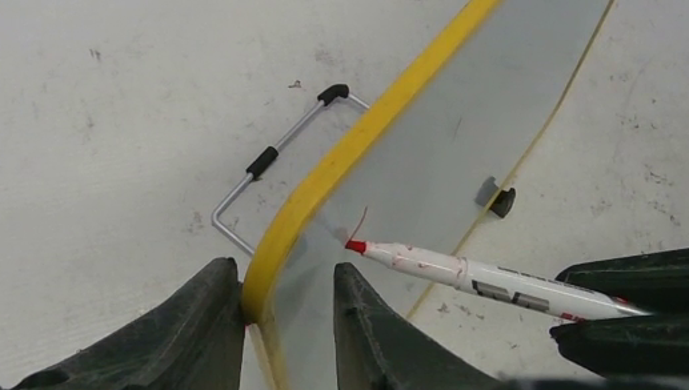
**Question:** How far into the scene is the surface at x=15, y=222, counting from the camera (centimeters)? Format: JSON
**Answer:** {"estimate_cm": 36.9}

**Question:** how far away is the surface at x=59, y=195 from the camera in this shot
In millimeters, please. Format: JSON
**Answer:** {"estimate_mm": 384}

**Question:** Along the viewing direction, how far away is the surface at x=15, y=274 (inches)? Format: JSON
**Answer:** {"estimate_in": 14.1}

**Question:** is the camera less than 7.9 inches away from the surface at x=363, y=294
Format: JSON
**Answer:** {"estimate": true}

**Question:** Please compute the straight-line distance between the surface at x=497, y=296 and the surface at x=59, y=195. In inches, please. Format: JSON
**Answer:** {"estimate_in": 12.8}

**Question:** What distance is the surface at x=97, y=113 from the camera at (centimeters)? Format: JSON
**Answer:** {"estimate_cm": 41.4}

